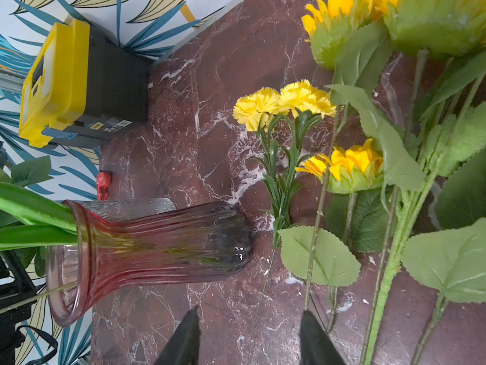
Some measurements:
the depth at the broad leaf near <403, 172> (millimeters)? 193 mm
Please find the distance between the green stem near <442, 302> and the gripper's fingertips. I need it in millimeters. 216 mm
Forward gap along the gripper's axis between gripper tips and the tall yellow sunflower near <452, 8> (millimeters)? 137 mm
How far does the broad leaf near <403, 172> sit to either side of the jaws (millimeters)? Right: 121 mm
wrist cam: the broad leaf near <403, 172> above or below the jaws' center line, how far
I need it in millimeters. Up: 8 mm
